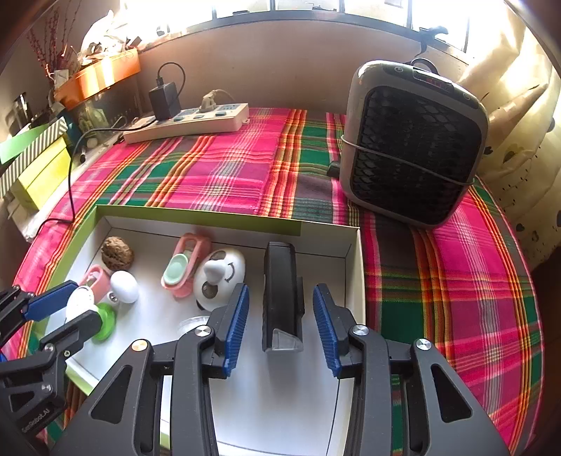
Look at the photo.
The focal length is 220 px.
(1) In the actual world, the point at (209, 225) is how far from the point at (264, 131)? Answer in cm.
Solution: 21.3 cm or so.
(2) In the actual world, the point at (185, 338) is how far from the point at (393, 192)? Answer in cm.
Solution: 17.0 cm or so.
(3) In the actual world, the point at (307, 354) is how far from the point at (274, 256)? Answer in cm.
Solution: 6.4 cm or so.
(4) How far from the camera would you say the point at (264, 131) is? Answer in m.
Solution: Depth: 0.299 m.
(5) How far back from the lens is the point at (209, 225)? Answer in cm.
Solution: Roughly 15.1 cm.
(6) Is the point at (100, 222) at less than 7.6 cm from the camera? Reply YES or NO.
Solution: NO.
